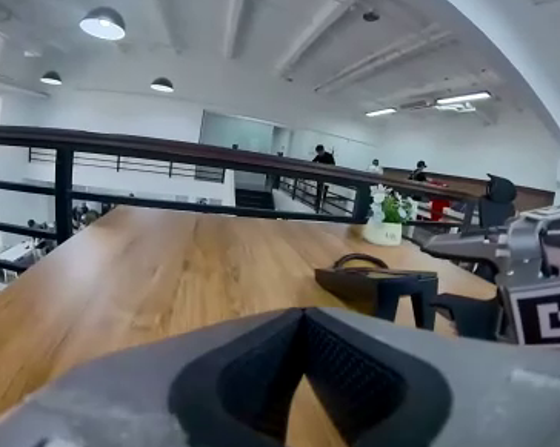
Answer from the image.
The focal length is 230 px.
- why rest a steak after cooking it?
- so it keeps its juices
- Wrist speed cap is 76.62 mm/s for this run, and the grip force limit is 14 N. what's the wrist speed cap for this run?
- The wrist speed cap is 76.62 mm/s.
- What distance separates the point at pixel <379, 288> from the camera? Tell me briefly.
- 27.0 cm from the camera.
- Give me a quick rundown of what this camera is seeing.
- A wooden table beside a dark railing holds a potted flower and some black and grey equipment, with people in the background of a large white-walled room.
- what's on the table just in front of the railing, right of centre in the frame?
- a small potted plant with flowers
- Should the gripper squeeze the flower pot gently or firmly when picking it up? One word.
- Gently
- What distance is the point at <256, 11> from the camera at? Tell me briefly.
- The depth is 296.1 cm.
- Which is nearest the camera out of the point at <326, 66> and the point at <117, 327>? Tell me briefly.
- The point at <117, 327> is closer.
- How far are the point at <296, 119> and the point at pixel <379, 288> from each other? Tell me briefly.
- Roughly 567.5 cm.
